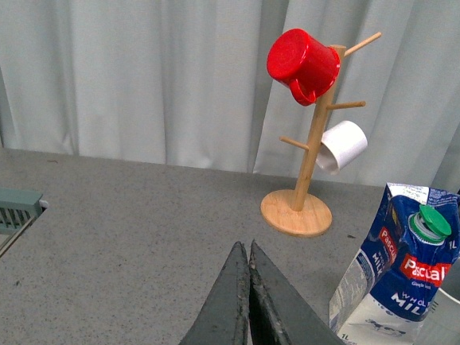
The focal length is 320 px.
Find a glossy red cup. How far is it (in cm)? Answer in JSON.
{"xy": [305, 65], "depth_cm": 38.0}
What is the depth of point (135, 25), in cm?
56.4
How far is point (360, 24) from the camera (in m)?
0.526
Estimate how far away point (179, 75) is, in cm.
61.0
